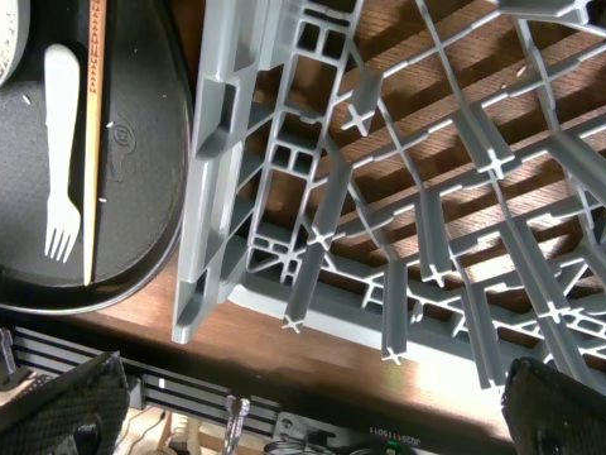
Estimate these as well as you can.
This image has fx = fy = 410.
### For a student exercise: find the displacement, in the gripper frame, from the fingertips to the white fork at (62, 70). Answer in a sentence.
To land the fingertips on the white fork at (62, 70), translate the gripper 16.0 cm left, 5.5 cm up and 19.9 cm forward.

